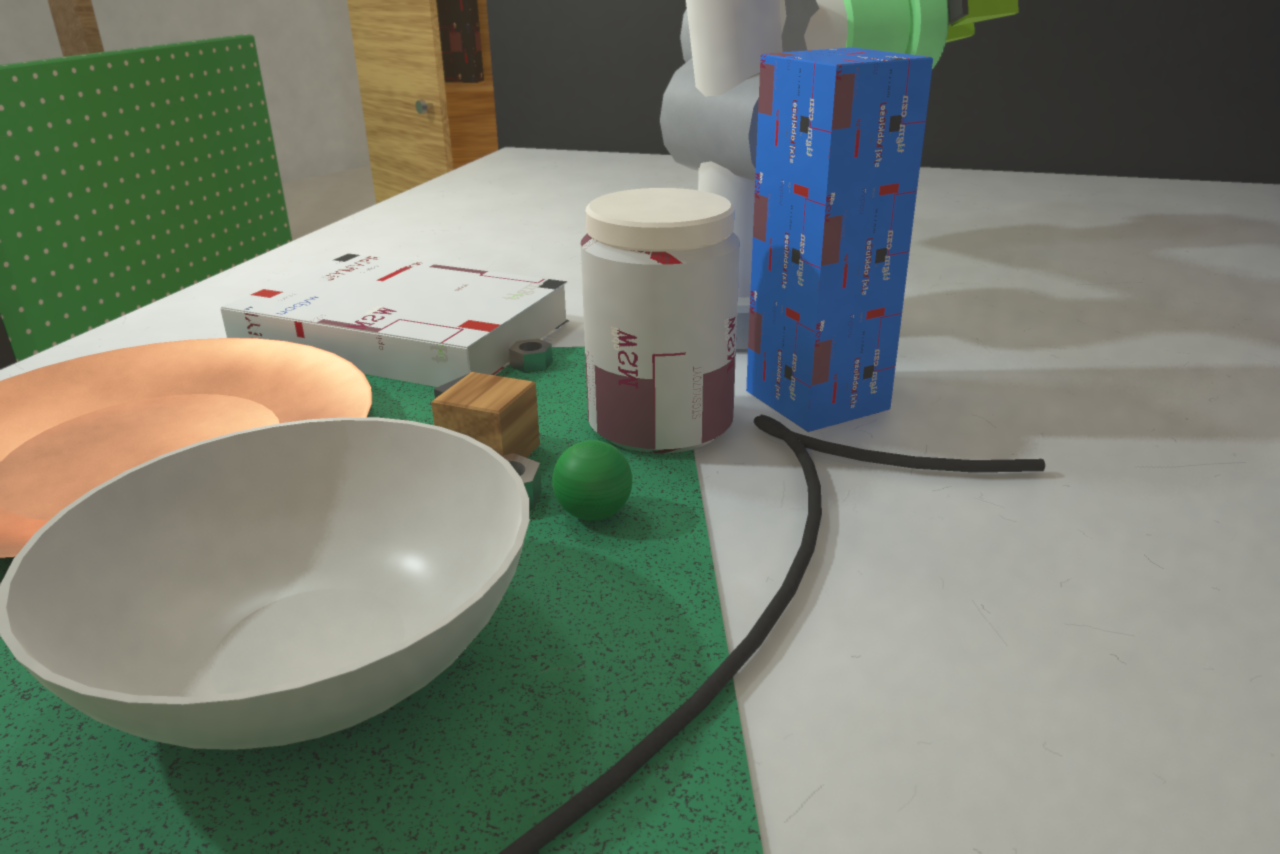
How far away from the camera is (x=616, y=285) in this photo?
1.587ft

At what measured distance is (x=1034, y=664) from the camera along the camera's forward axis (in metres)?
0.374

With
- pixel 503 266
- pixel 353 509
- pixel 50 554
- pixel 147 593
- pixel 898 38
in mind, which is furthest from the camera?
pixel 503 266

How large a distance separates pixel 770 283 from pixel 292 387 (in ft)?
1.004

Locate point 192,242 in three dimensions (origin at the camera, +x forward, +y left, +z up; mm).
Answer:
(1951, 937, 386)

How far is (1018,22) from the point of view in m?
1.104

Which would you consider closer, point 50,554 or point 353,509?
point 50,554

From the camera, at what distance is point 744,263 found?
2.144 feet

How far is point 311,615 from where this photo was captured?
1.303 feet

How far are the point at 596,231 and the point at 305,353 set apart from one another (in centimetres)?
24.4

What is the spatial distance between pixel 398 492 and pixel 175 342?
299 millimetres

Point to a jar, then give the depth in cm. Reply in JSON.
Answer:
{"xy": [660, 317], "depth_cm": 48.5}

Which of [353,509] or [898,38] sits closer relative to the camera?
[353,509]

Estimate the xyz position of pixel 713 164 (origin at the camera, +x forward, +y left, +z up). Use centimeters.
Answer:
(63.1, -5.0, 17.8)

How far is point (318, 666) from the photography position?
0.369 m

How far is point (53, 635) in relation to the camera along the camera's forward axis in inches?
13.09

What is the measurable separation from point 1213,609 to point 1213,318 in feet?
1.305

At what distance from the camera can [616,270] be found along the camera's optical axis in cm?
48.0
